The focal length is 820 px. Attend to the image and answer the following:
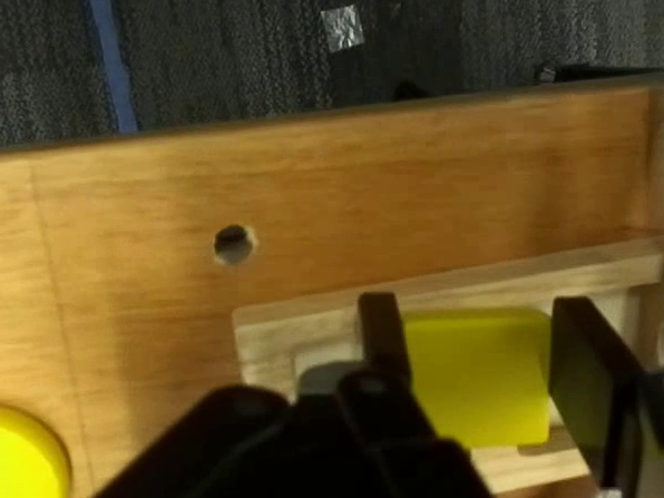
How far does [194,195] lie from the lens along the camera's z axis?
18.2cm

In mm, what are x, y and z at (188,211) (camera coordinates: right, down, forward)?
(-32, -8, 182)

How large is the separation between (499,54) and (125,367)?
0.970m

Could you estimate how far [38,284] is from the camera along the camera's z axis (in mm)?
181

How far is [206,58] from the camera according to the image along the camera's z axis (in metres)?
1.018

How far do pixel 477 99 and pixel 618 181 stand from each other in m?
0.040

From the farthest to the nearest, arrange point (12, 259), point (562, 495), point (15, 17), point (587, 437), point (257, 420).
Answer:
point (15, 17), point (562, 495), point (12, 259), point (587, 437), point (257, 420)

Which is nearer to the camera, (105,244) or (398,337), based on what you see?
(398,337)

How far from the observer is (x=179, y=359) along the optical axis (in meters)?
0.191

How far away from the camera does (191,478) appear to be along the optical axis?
10.3cm

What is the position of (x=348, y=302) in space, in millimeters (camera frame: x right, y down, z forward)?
(4, 12, 185)

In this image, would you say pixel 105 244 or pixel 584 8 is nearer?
pixel 105 244

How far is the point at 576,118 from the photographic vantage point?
0.192m

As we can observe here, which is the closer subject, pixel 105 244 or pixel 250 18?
pixel 105 244

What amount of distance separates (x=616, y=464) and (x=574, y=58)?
104.2cm

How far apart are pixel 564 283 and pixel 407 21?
2.986ft

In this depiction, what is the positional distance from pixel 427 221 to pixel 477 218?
1.2cm

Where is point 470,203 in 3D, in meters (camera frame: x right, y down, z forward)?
(0.033, -0.011, 0.193)

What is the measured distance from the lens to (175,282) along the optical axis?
0.186 metres

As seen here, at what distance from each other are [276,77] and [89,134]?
9.62 inches

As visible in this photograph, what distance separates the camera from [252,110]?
1042mm

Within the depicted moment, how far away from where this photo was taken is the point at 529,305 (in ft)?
0.617

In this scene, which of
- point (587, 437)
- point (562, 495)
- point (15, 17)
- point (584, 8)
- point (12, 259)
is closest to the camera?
point (587, 437)
